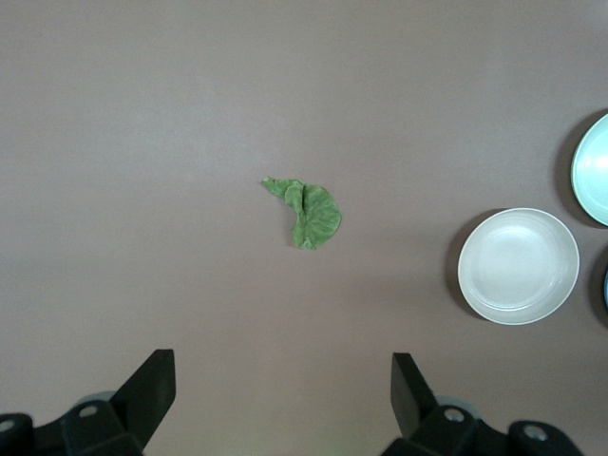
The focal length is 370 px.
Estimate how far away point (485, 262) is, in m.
0.615
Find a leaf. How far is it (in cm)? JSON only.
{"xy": [317, 222], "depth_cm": 60.9}
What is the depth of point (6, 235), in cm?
63.4
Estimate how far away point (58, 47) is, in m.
0.591
